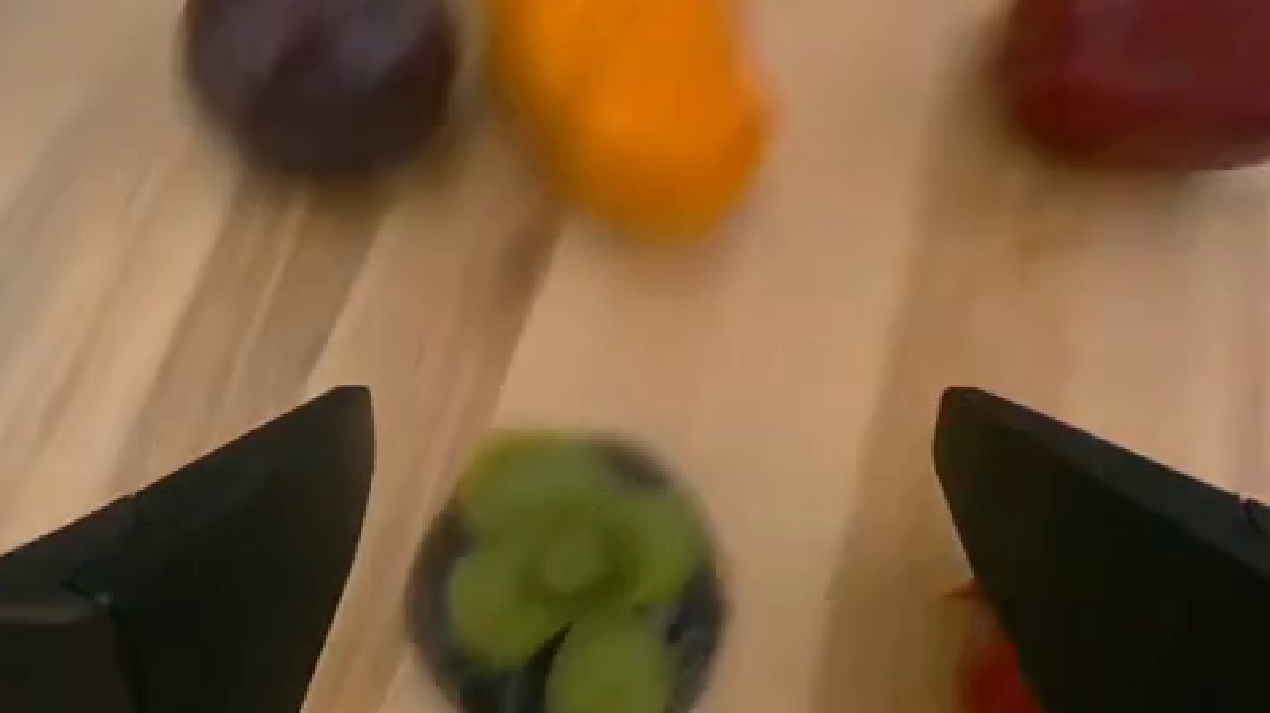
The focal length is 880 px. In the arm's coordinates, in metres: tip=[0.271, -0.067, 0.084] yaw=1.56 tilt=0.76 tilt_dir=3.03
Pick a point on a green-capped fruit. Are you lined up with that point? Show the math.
Green-capped fruit: at (566, 590)
Where the gripper would land if lowered straight down: (632, 485)
Gap right in the picture ≈ -0.012 m
Gap up in the picture ≈ -0.017 m
Picture right, in the arm's axes = (cos(yaw), sin(yaw)) = (cos(1.56), sin(1.56)) = (0.011, 1.000)
Picture up, in the arm's axes = (-sin(yaw), cos(yaw)) = (-1.000, 0.011)
Move = gap right × picture right + gap up × picture up = -0.012 × (0.011, 1.000) + (-0.017) × (-1.000, 0.011) = (0.017, -0.012) m
New position = tip + move = (0.271, -0.067) + (0.017, -0.012) = (0.288, -0.079) m
Distance to move = √(0.017² + (-0.012)²) = 0.021 m
Lined up (within 0.02 m)? 0.021 ≥ 0.02, so no
